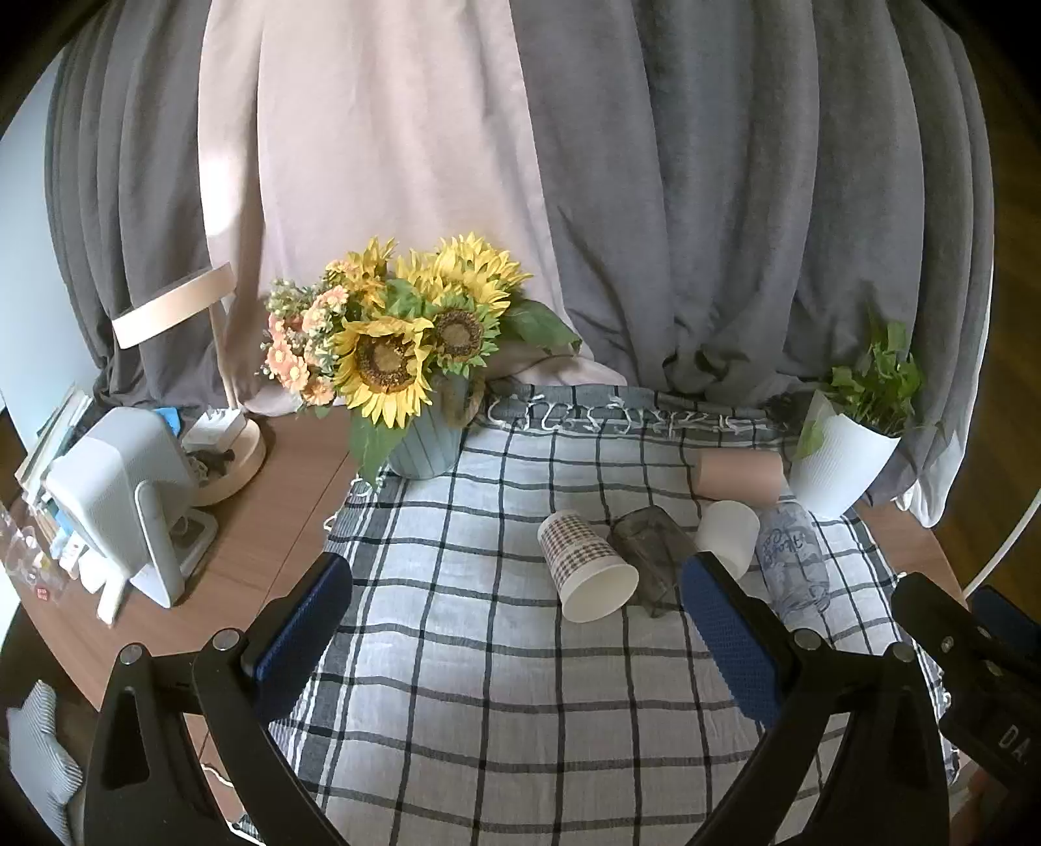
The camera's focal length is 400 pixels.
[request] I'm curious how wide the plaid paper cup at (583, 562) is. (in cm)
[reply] About 6.0 cm across.
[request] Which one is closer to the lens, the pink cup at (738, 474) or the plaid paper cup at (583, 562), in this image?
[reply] It looks like the plaid paper cup is nearer.
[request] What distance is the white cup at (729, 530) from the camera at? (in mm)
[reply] Close to 342 mm.
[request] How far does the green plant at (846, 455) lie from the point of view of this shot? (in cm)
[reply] I'd estimate 35.2 cm.
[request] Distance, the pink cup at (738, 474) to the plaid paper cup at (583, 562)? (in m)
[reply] I'd say 0.237 m.
